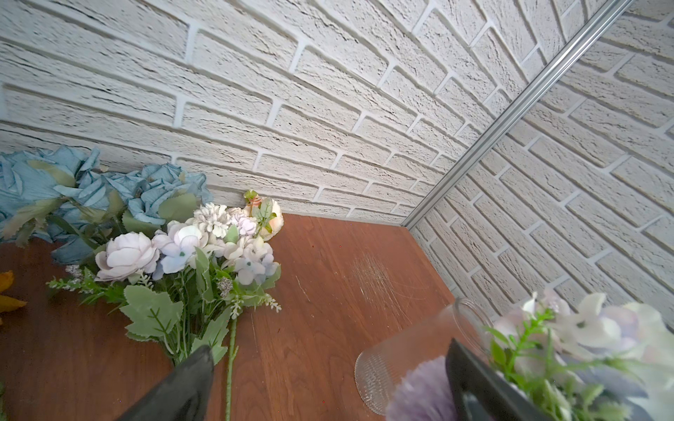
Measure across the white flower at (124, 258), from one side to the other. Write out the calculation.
True size ~ 3.5 cm
Edge pixels: (119, 236), (129, 275)
Size in the image = sqrt((129 - 119)**2 + (275 - 236)**2) = 40 px
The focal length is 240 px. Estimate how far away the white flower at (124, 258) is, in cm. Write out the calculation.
Distance = focal length * true size / size in the image = 240 * 3.5 / 40 = 21.0 cm
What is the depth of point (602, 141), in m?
0.517
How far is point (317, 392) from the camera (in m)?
0.329
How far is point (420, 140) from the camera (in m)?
0.609
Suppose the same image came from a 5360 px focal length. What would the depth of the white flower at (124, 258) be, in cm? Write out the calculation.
Distance = focal length * true size / size in the image = 5360 * 3.5 / 40 = 469.0 cm
